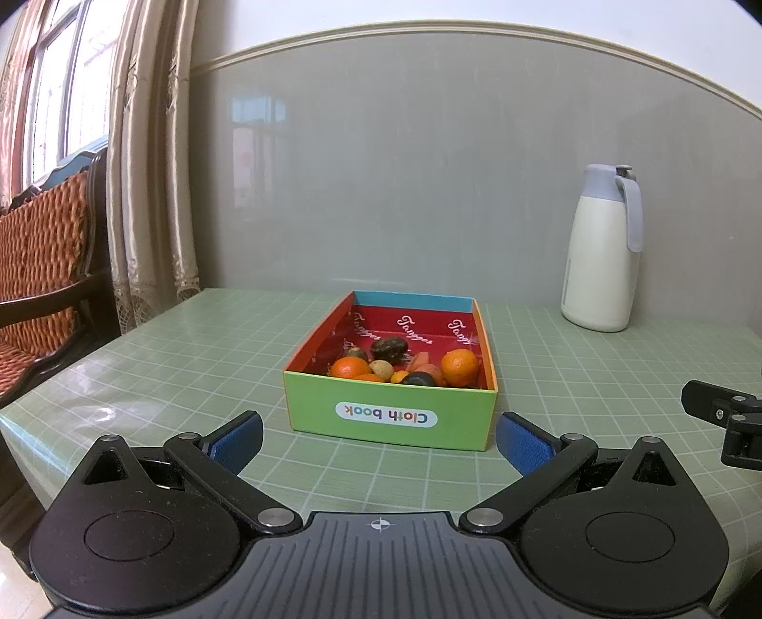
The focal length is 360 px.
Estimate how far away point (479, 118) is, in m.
0.539
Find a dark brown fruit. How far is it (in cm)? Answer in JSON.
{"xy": [390, 349], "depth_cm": 38.6}
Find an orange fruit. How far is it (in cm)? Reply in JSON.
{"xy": [347, 366], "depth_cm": 32.6}
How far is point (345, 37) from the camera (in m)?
0.522
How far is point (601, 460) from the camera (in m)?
0.082
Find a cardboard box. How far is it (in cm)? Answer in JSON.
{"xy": [446, 417], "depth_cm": 25.6}
